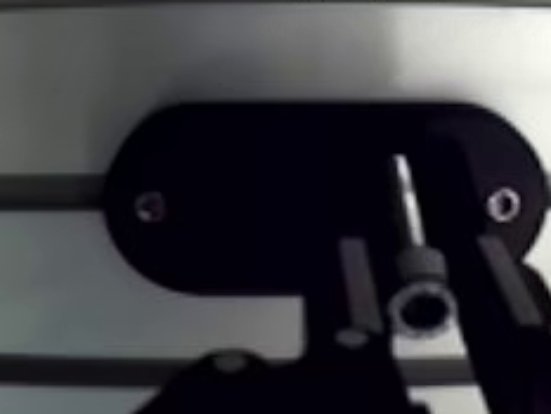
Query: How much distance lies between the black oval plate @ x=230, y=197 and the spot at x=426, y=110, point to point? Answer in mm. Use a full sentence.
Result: distance from the black oval plate @ x=230, y=197 to the spot at x=426, y=110 is roughly 50 millimetres
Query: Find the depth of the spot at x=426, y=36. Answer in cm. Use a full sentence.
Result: From the viewpoint of this photo, the spot at x=426, y=36 is 20.6 centimetres away.
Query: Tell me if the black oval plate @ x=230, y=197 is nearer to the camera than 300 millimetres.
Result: yep
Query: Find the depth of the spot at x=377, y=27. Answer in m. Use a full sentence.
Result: From the lens, the spot at x=377, y=27 is about 0.206 metres away.
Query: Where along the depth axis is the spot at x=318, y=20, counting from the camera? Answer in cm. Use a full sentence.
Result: The spot at x=318, y=20 is at a depth of 20.5 centimetres.
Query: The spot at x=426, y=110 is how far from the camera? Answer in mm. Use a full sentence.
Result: The camera is separated from the spot at x=426, y=110 by 209 millimetres.
